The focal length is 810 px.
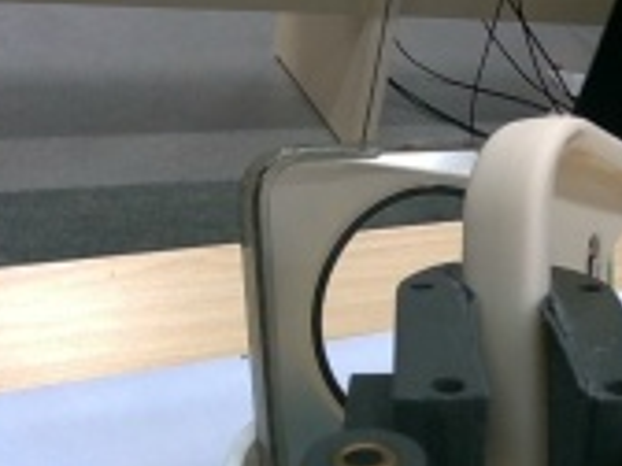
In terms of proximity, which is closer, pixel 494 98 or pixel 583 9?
pixel 583 9

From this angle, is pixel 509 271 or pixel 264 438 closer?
pixel 509 271

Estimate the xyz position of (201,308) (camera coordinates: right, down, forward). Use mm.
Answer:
(-47, 34, 366)

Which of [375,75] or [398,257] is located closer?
[398,257]

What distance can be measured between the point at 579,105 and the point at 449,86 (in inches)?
24.34

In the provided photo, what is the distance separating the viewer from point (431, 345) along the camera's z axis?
88 millimetres

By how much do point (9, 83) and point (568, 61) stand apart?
125.3cm

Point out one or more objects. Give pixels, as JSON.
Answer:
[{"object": "cream phone case", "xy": [575, 231]}]

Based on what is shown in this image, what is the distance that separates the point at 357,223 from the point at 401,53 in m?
2.09

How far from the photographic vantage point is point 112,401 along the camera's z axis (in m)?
0.29

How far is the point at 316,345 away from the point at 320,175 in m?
0.03

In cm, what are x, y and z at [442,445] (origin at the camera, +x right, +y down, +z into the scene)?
(1.3, 2.1, 7.7)

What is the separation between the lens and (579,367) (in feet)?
0.26

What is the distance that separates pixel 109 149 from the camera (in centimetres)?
173.0

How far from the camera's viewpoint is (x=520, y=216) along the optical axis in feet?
0.35

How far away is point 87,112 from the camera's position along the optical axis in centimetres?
185.4

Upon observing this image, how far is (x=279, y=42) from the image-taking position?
2.16m

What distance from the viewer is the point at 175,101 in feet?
6.36
